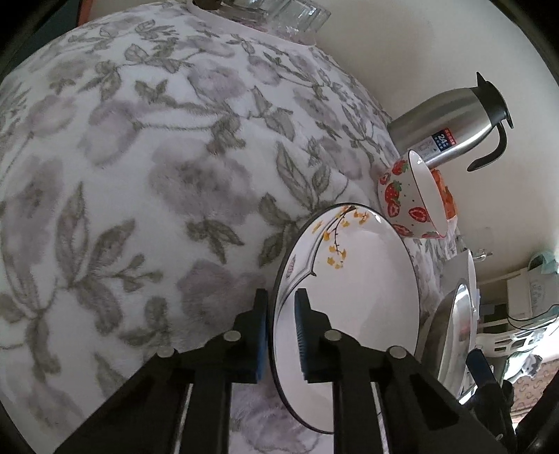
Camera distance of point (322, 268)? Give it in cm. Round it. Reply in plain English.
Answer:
About 16 cm from the camera.
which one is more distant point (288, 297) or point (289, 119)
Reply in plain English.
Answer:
That would be point (289, 119).
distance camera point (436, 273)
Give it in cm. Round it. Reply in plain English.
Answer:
Depth: 31 cm.
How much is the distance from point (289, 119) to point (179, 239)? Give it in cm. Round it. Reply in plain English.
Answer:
Looks like 16 cm.
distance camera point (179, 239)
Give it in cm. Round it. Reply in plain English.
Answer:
The camera is 11 cm from point (179, 239).
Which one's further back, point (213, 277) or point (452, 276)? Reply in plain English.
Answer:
Farther: point (452, 276)
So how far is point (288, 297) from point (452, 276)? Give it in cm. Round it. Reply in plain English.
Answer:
approx 36 cm
